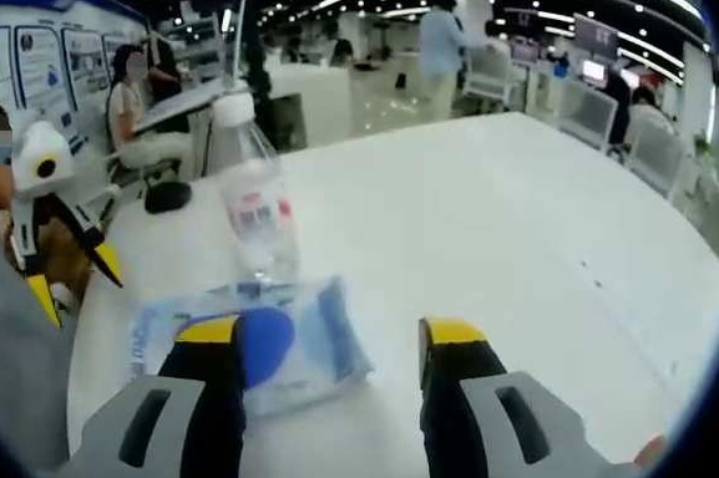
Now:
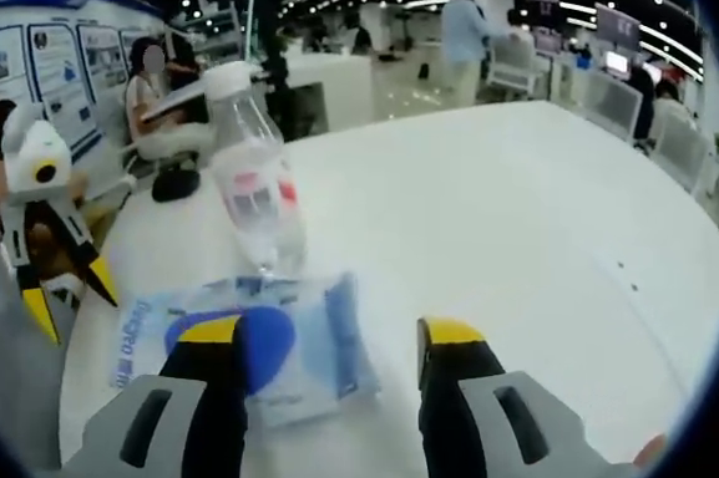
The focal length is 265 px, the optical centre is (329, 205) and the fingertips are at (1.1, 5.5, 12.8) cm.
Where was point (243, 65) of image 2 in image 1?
[247, 99]
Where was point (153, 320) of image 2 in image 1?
[160, 325]
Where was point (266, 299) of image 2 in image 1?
[264, 301]
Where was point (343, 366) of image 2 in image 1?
[339, 356]
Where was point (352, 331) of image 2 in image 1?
[344, 325]
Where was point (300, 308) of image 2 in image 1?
[297, 308]
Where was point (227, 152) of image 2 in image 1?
[231, 172]
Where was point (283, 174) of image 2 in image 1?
[281, 193]
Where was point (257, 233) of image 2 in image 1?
[255, 243]
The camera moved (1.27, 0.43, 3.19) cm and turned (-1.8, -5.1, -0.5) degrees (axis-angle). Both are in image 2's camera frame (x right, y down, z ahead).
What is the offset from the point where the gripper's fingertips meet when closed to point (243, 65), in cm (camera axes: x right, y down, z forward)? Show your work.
Match in image 1: (247, 99)
Lens distortion: too large to triangulate
Estimated depth ~ 14.7 cm
Right of the camera ~ -5.5 cm
Down from the camera ~ -9.0 cm
From the fingertips = (right, down, depth) - fingertips = (-5.5, -9.0, 14.7) - (1.1, 5.5, 12.8) = (-6.6, -14.5, 1.9) cm
Would the fingertips close on that exact spot? no
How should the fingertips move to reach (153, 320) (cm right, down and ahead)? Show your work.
Match in image 1: (160, 325)
Lens distortion: too large to triangulate
Estimated depth ~ 18.0 cm
Right of the camera ~ -15.6 cm
Down from the camera ~ 10.2 cm
From the fingertips = (right, down, depth) - fingertips = (-15.6, 10.2, 18.0) - (1.1, 5.5, 12.8) = (-16.7, 4.7, 5.2) cm
Would the fingertips close on that exact spot? no
